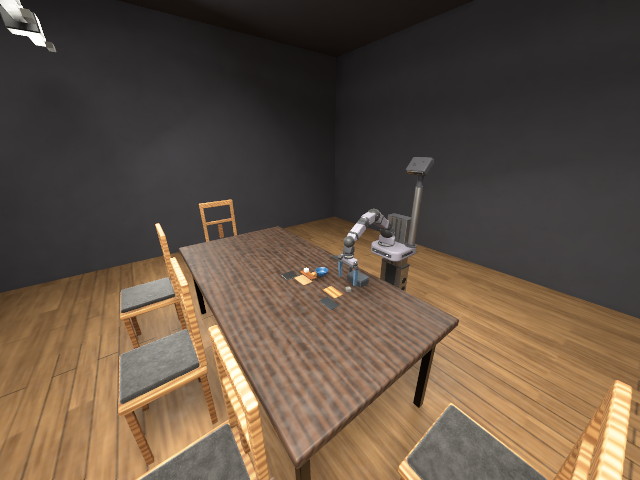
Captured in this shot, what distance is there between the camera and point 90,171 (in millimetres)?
3223

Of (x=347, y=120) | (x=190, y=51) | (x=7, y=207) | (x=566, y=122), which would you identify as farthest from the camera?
(x=347, y=120)

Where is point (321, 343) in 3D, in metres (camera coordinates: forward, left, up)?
(1.235, -0.008, -0.530)

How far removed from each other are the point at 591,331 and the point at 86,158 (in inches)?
240.06

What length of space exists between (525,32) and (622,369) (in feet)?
11.377

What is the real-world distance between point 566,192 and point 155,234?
18.332 feet

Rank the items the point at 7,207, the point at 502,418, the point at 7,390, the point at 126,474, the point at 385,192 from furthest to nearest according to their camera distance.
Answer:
1. the point at 385,192
2. the point at 7,207
3. the point at 7,390
4. the point at 502,418
5. the point at 126,474

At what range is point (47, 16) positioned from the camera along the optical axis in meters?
2.663

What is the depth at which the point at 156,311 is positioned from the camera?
268.5cm

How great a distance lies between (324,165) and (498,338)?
14.621 feet

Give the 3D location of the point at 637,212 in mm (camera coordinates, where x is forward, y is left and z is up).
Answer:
(2380, -3132, 271)

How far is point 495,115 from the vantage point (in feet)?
10.142

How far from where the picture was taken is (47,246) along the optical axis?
3.182 meters

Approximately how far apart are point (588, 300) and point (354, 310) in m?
3.202

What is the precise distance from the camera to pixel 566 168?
2.697 metres

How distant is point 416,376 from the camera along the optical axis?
1.915m

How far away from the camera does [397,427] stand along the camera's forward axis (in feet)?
5.156

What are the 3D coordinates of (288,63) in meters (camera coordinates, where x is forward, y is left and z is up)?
(4.372, 0.571, 3.198)

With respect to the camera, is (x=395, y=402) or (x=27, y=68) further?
(x=27, y=68)

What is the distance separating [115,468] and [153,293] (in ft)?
3.736

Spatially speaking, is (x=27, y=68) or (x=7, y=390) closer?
(x=7, y=390)

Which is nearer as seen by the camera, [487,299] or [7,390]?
[7,390]

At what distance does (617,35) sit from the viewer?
7.350ft
